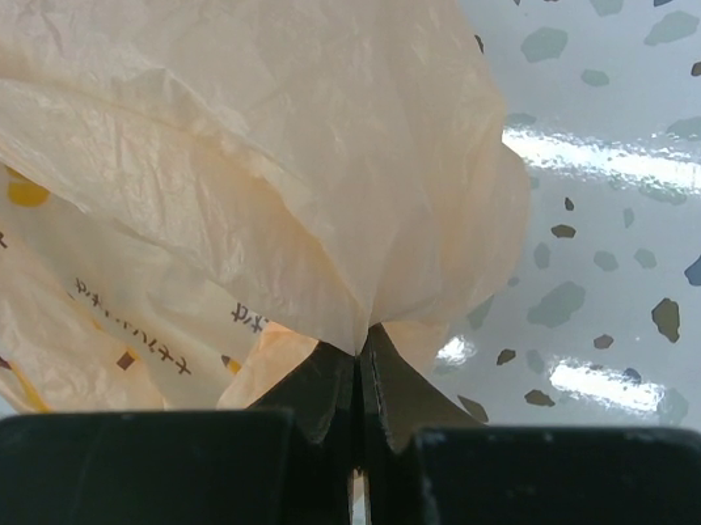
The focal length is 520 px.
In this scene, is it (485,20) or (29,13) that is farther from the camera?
(485,20)

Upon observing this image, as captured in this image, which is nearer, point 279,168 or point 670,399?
point 279,168

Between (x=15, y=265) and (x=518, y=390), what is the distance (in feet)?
0.775

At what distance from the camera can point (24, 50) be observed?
0.119 m

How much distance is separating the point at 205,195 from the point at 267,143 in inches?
0.71

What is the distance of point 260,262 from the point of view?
0.113 metres

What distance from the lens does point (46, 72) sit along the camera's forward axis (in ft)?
0.391

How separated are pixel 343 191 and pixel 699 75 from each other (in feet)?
0.616

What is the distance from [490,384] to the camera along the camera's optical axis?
24.8cm

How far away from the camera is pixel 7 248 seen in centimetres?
22.9

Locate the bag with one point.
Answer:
(197, 111)

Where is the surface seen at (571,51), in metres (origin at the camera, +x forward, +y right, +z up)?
(0.224, 0.098, 0.093)

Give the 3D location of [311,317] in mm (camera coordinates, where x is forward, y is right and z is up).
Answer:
(114, -9, -12)

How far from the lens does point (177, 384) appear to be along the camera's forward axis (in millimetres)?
249

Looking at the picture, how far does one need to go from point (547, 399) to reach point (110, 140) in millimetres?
213

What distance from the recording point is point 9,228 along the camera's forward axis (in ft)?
0.763

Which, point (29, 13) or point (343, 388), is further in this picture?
point (29, 13)

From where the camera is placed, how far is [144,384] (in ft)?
0.798
